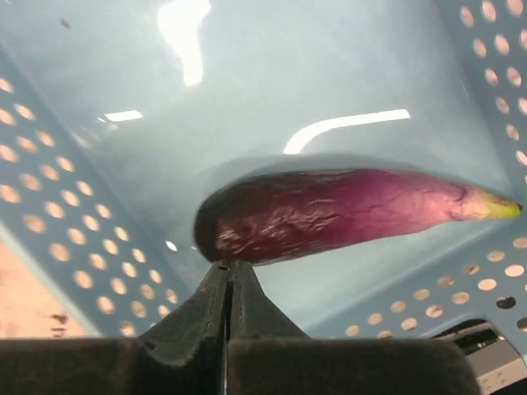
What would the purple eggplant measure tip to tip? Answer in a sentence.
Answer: The actual length of the purple eggplant is close to 0.153 m.
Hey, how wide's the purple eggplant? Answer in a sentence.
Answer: Measured across, the purple eggplant comes to 0.040 m.
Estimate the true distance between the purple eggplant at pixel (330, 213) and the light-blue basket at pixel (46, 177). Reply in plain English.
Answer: Straight-line distance, the purple eggplant to the light-blue basket: 0.136 m.
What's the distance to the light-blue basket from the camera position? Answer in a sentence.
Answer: The estimated depth of the light-blue basket from the camera is 0.179 m.
